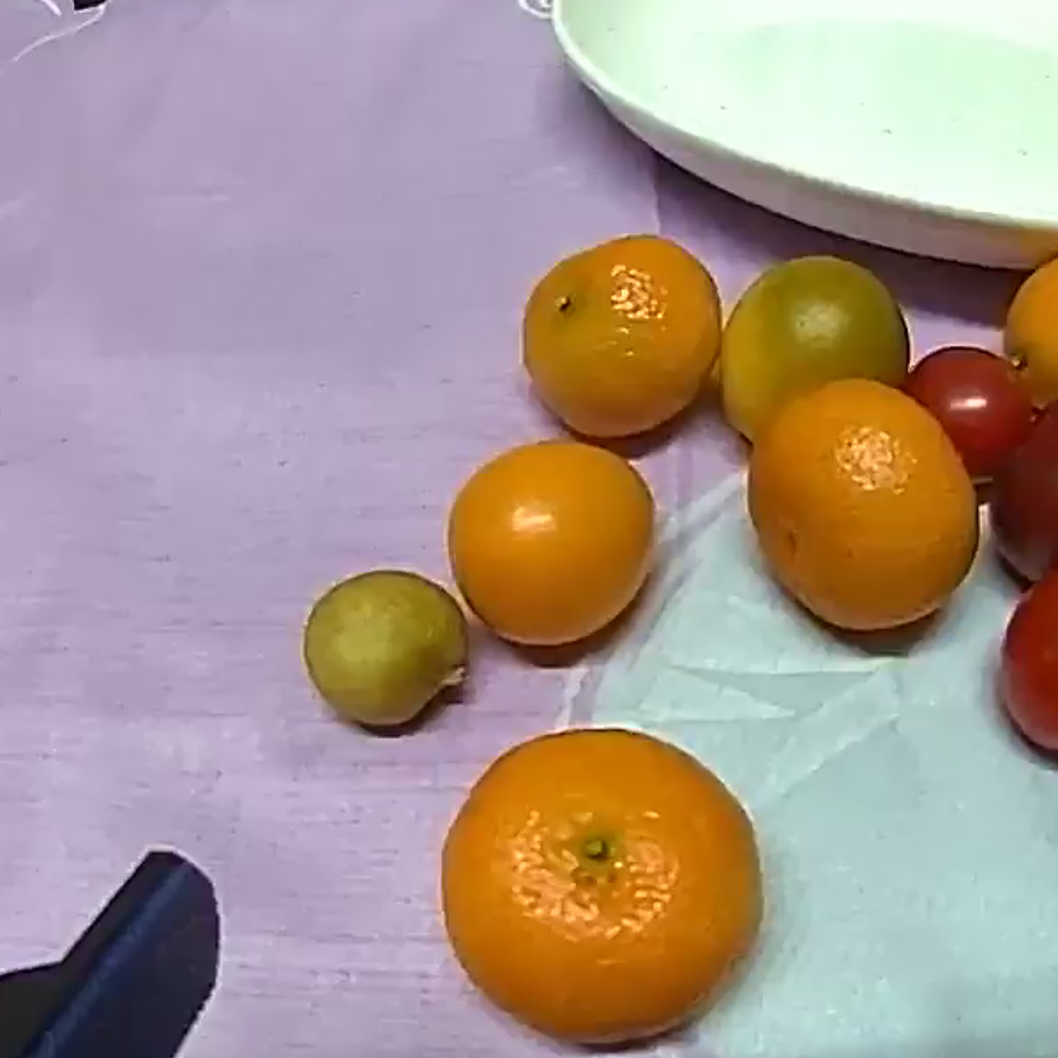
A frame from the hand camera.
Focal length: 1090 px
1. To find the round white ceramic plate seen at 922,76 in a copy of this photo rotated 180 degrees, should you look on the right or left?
Left
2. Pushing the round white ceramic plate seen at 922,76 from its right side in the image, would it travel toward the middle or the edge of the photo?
The middle
